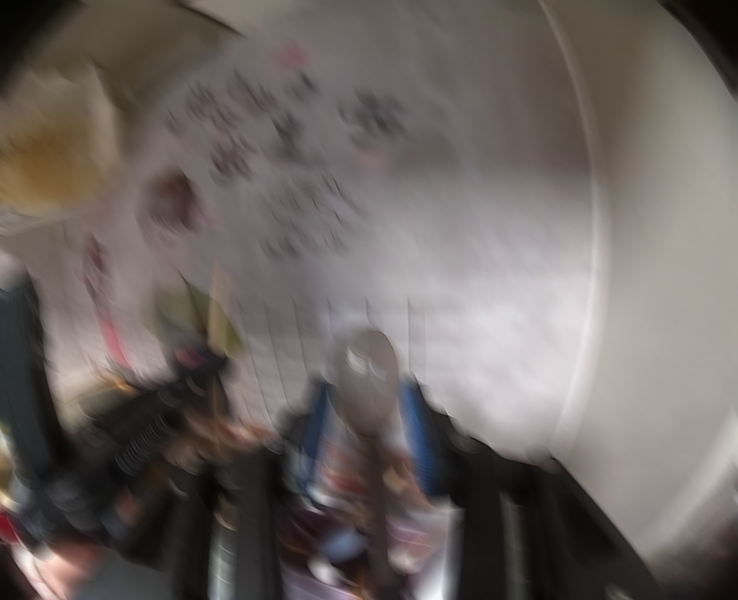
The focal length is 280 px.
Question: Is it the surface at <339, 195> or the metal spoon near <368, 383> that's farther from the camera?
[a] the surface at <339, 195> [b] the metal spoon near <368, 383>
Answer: [a] the surface at <339, 195>

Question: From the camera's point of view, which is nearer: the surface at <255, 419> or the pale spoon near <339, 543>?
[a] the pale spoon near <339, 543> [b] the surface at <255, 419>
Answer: [a] the pale spoon near <339, 543>

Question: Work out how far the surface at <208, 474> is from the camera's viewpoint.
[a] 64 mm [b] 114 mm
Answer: [a] 64 mm

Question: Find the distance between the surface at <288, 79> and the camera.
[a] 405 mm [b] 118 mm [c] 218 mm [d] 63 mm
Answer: [c] 218 mm

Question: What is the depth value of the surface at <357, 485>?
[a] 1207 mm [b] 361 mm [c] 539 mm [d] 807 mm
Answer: [b] 361 mm

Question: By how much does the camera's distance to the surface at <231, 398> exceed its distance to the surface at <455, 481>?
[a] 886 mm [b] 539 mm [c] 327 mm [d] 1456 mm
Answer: [c] 327 mm

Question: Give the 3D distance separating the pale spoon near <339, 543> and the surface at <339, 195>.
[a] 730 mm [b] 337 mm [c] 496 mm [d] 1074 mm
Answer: [b] 337 mm

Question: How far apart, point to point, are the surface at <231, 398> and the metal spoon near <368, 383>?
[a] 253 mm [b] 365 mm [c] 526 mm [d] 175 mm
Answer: [b] 365 mm

